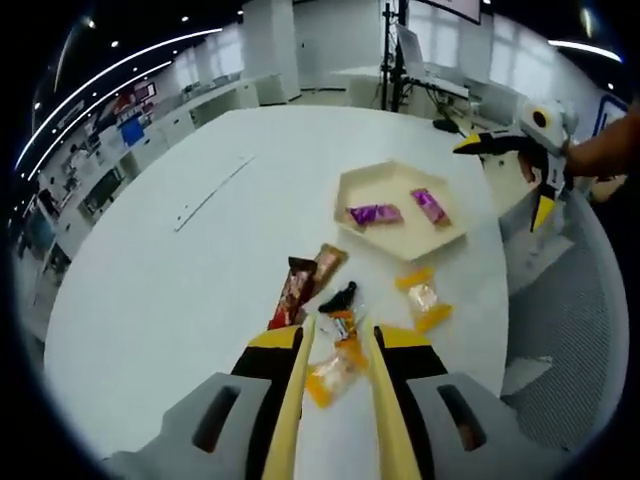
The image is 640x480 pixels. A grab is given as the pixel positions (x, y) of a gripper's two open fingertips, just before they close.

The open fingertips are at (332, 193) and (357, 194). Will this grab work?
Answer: Yes

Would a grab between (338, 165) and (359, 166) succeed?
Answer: No

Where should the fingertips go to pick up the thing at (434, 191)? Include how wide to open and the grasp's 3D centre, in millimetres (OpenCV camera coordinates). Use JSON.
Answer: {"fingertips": [[393, 200], [397, 235]], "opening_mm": 78, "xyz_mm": [93, -33, 320]}

